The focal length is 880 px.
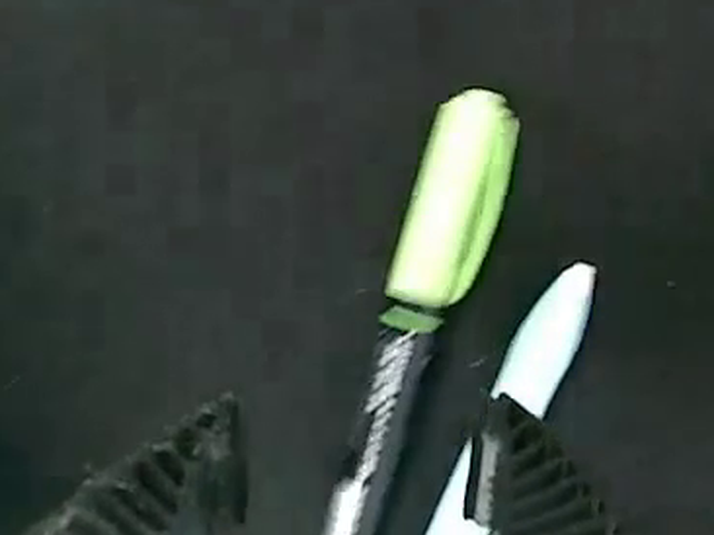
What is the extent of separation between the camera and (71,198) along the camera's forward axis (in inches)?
7.20

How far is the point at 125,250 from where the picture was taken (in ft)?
0.604

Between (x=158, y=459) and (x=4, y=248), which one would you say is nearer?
(x=158, y=459)

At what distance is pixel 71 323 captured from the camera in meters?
0.185

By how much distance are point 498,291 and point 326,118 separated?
5.0 cm

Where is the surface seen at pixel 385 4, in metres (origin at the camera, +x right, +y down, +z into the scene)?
(0.006, -0.052, 0.180)

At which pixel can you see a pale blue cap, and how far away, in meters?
(547, 344), 0.184 meters

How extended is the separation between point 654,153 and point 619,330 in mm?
37

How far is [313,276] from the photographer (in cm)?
18.5

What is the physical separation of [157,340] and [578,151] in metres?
0.096

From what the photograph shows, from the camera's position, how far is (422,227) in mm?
178

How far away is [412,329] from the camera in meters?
0.184

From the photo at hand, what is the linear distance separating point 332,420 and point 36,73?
95 millimetres

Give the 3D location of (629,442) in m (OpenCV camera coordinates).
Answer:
(0.057, 0.037, 0.188)

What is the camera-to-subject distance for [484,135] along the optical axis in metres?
0.177

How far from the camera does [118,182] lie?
0.183m

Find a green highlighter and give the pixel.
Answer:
(412, 360)

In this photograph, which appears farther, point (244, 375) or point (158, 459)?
point (244, 375)
